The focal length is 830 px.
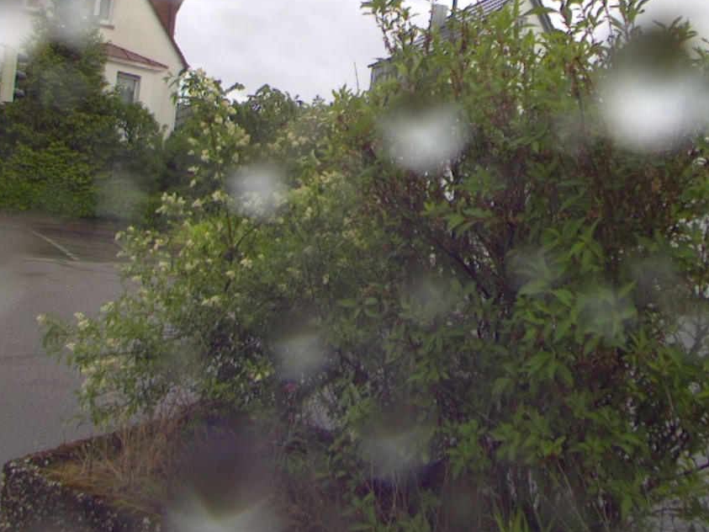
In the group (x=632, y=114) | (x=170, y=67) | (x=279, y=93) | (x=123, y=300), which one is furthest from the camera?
(x=279, y=93)

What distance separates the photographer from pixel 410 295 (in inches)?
107

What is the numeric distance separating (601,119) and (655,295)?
0.53 metres

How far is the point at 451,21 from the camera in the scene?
245cm

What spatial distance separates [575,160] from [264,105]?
149 feet

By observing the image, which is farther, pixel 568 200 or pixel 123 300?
pixel 123 300

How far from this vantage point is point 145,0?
27.3 metres

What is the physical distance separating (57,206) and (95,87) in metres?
3.68

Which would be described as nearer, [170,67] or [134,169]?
[134,169]

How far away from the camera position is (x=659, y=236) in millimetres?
2120

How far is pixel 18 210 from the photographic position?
23796 mm

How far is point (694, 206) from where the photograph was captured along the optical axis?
206 centimetres

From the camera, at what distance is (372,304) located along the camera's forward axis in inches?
112

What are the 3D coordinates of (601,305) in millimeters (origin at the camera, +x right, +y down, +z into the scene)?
(586, 89, 1997)

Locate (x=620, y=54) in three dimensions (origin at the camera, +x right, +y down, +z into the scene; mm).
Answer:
(689, -529, 2140)

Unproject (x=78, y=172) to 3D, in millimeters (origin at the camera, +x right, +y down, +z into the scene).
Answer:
(-8131, -2634, 24133)

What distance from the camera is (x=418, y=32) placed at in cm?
259

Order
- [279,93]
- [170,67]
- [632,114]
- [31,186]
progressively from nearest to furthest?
1. [632,114]
2. [31,186]
3. [170,67]
4. [279,93]

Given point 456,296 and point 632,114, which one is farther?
point 456,296

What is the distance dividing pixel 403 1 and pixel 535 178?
26.4 inches

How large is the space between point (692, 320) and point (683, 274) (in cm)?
11

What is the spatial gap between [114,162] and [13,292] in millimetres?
19998

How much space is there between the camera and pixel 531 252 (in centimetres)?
242
